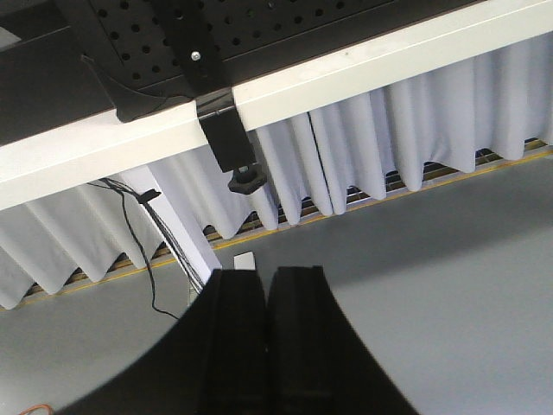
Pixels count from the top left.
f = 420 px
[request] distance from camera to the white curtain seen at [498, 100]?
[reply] 123.0 cm
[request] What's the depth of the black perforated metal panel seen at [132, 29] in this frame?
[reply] 32.3 cm
